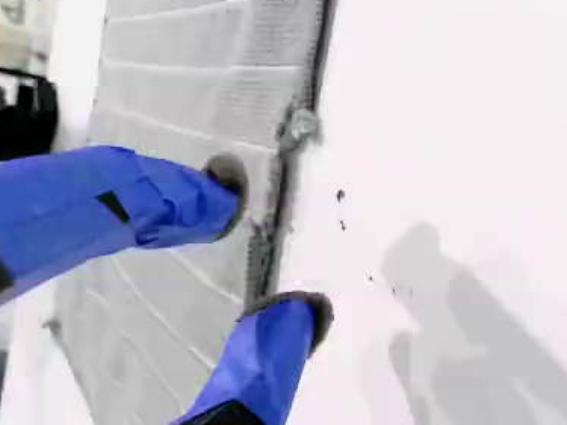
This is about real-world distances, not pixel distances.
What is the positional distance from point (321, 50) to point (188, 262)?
102mm

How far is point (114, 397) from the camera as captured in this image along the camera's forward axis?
335mm

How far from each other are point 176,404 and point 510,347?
167 mm

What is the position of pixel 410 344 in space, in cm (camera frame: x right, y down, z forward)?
(2.8, 2.9, 14.8)

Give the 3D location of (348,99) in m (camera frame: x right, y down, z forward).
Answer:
(0.017, -0.030, 0.183)

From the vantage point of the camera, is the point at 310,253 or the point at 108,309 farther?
the point at 108,309

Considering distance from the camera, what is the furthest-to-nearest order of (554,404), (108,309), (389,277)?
(108,309)
(389,277)
(554,404)

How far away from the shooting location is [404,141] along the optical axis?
0.159 m

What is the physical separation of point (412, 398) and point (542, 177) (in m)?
0.056

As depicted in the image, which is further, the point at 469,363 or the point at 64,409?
the point at 64,409

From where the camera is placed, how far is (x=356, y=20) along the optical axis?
18.4 cm

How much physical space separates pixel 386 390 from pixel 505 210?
0.052 meters

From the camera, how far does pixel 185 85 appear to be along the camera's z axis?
29.0 cm

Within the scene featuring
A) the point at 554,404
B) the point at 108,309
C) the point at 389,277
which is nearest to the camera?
the point at 554,404

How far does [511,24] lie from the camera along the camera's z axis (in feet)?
0.432

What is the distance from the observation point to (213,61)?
10.26 inches

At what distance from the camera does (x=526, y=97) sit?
4.98 inches

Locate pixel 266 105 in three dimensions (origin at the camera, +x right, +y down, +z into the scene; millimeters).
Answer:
(-5, -33, 214)

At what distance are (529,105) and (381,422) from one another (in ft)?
0.257

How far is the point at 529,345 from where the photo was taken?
0.119 m

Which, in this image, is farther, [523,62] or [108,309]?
[108,309]

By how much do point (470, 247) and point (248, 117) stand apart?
0.109 meters

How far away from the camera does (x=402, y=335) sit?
15.1 centimetres
